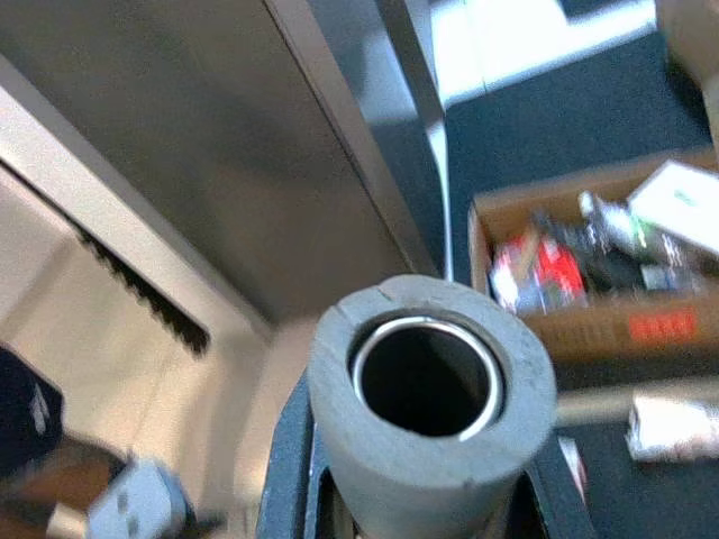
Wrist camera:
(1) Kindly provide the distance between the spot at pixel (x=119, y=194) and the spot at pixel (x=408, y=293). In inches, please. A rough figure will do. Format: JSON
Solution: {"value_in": 41}
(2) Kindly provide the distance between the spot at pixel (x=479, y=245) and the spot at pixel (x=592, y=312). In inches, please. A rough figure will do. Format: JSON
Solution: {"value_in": 11}
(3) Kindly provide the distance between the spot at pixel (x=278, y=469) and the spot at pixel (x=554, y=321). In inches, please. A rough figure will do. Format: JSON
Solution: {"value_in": 33}
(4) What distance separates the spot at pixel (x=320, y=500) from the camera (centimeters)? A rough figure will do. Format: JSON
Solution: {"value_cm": 7}
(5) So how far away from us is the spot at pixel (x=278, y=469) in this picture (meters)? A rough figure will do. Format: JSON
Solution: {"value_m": 0.07}
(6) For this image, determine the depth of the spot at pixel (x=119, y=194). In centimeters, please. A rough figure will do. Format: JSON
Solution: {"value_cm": 96}
